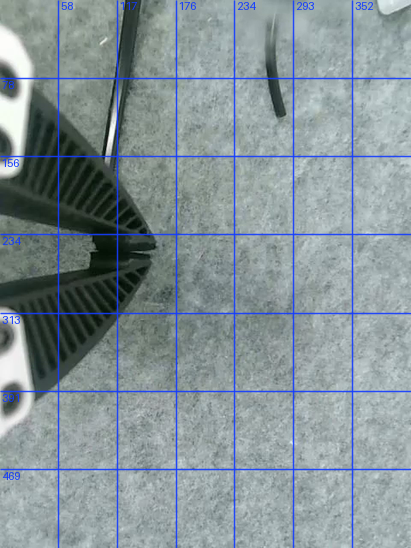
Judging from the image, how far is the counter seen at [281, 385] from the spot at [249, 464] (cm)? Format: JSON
{"answer_cm": 5.0}
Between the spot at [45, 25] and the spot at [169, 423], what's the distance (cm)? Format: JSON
{"answer_cm": 17.4}
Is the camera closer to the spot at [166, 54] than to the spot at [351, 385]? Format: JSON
{"answer": true}
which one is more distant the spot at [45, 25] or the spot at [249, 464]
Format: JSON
{"answer": "spot at [249, 464]"}
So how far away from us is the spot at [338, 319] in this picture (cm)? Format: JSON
{"answer_cm": 20.0}
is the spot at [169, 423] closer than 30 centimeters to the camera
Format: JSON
{"answer": true}
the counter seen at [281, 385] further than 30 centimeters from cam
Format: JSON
{"answer": false}
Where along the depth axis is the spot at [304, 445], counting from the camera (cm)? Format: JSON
{"answer_cm": 21.9}
